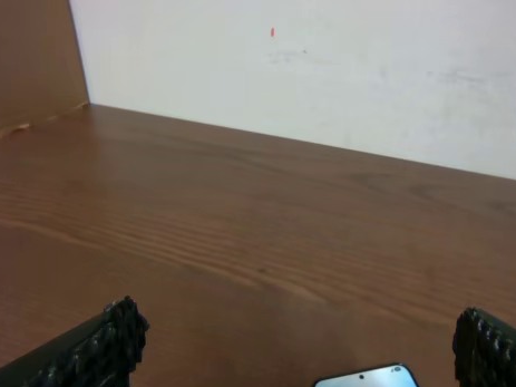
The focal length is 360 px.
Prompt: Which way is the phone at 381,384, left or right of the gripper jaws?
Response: right

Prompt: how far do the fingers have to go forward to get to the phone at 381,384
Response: approx. 0.10 m

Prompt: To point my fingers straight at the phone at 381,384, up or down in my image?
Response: down

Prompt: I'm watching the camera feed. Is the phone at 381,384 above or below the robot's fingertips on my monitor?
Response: below

